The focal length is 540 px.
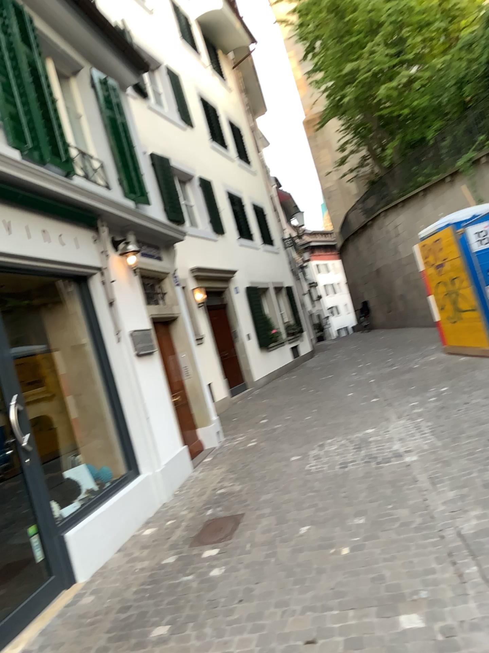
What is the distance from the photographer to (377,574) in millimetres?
2920

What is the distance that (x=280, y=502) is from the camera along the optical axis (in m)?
4.43

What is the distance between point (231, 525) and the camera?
421 centimetres

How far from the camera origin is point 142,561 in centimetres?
397

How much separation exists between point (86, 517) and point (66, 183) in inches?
109

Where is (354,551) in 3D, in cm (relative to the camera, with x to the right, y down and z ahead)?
(65, 135, 325)

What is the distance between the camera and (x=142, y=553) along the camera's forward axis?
4.12m

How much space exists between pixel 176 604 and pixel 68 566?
107cm

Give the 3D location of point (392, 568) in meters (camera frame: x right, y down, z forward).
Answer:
(0.79, 1.32, 2.93)

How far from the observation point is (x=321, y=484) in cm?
460

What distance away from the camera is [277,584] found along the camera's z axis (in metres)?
3.11

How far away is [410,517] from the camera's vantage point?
3.50 meters

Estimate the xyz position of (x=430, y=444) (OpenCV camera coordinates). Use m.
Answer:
(1.68, 1.08, 4.92)

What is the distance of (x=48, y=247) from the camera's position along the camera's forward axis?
4551mm
